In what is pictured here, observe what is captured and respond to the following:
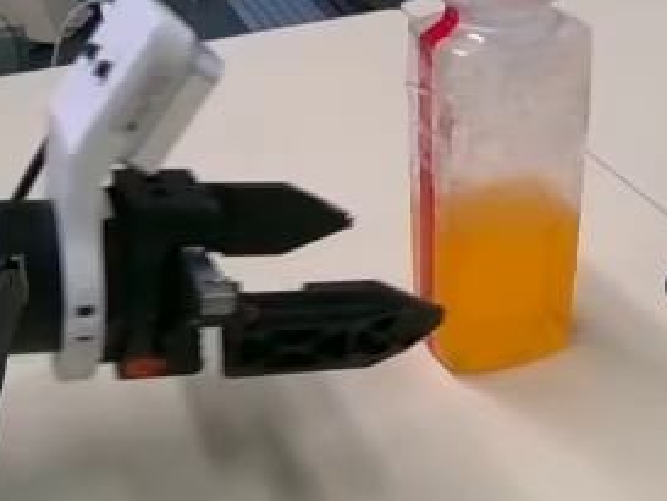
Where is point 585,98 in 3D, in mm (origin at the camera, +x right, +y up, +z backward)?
(86, 53, -336)

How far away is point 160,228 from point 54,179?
1.36 inches

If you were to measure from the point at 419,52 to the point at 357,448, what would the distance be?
0.444ft

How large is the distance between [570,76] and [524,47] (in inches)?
0.86

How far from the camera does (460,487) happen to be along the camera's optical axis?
32.0 centimetres

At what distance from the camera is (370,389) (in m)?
0.36

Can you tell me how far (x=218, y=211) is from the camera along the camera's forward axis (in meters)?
0.30

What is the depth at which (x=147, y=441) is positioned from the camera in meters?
0.33

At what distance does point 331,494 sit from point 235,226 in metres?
0.09

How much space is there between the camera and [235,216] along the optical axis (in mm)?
319

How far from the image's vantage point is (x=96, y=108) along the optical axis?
0.847 ft

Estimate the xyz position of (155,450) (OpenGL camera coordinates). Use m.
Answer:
(-0.060, -0.067, -0.324)

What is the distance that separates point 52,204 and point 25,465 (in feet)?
0.31

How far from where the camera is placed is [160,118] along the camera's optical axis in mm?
271

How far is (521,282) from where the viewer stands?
0.36 m

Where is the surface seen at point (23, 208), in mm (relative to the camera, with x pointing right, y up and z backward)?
(-90, 12, -272)

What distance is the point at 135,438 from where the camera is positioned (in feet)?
1.08
